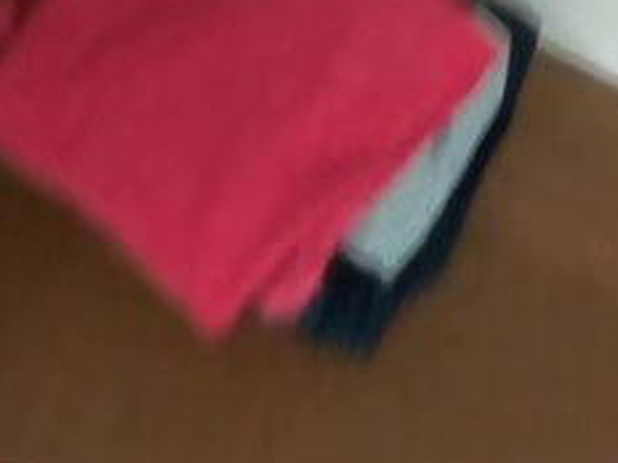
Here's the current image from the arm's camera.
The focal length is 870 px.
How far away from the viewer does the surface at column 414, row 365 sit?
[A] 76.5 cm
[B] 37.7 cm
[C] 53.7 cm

[C] 53.7 cm

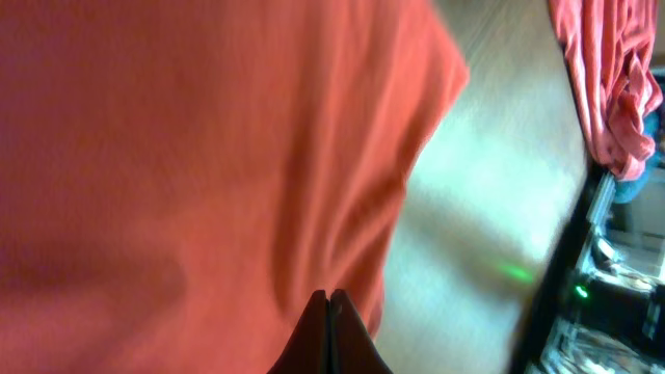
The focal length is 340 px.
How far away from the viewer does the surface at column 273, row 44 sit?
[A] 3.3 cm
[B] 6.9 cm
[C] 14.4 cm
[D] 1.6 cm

[C] 14.4 cm

